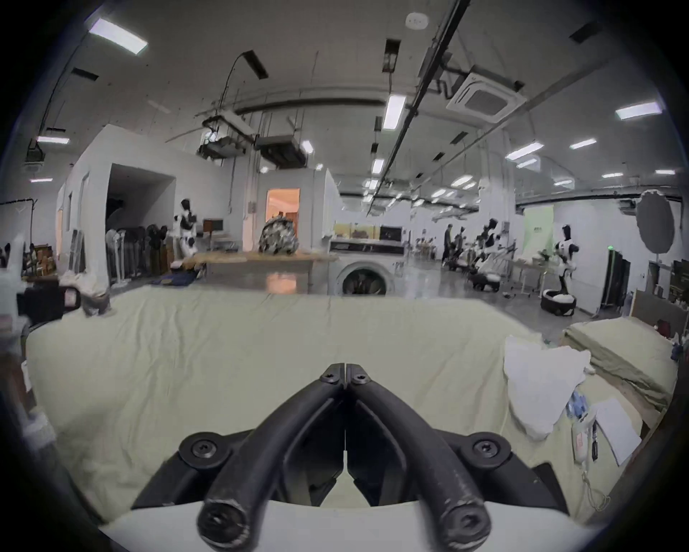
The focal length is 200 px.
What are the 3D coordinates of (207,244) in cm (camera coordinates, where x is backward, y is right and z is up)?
(-477.7, -378.1, 86.0)

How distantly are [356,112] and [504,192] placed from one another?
18.107 feet

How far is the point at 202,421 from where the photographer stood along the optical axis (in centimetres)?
24.2

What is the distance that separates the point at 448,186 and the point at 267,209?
712.3 centimetres

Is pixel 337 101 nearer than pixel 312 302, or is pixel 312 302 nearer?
pixel 312 302

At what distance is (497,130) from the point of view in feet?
11.443

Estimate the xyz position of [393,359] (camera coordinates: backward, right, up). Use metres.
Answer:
(-0.497, 0.128, -0.217)

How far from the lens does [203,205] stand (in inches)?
182.37

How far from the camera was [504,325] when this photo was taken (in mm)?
670

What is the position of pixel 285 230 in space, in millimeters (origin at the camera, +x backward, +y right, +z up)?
(-1376, -412, 323)

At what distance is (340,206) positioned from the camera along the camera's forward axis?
26.664ft

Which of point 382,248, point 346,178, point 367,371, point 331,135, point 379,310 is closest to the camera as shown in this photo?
point 367,371

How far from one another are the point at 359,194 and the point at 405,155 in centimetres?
269.4

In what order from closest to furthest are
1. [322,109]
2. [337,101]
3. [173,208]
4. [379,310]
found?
[379,310], [337,101], [173,208], [322,109]

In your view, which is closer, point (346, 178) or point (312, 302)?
point (312, 302)

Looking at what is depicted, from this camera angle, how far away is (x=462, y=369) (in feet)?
1.408

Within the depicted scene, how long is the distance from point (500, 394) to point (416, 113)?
15.761ft

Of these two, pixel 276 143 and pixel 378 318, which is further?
pixel 276 143

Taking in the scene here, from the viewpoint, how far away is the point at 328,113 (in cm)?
537.8

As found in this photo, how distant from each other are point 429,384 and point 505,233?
23.104 ft

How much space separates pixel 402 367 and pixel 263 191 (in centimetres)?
709.3

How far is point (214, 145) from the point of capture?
409.4 centimetres

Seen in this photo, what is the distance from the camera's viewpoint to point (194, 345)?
1.485ft
